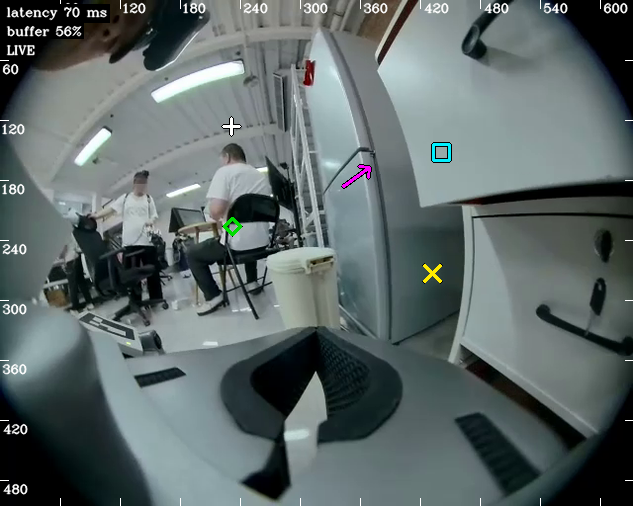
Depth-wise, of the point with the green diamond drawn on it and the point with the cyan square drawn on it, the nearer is the point with the cyan square drawn on it.
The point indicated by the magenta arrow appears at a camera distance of 36.9 centimetres.
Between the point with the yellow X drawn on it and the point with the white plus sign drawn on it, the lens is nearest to the point with the yellow X drawn on it.
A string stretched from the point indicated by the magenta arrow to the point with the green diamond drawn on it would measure 83.2 centimetres.
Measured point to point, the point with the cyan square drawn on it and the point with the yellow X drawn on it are 51.1 centimetres apart.
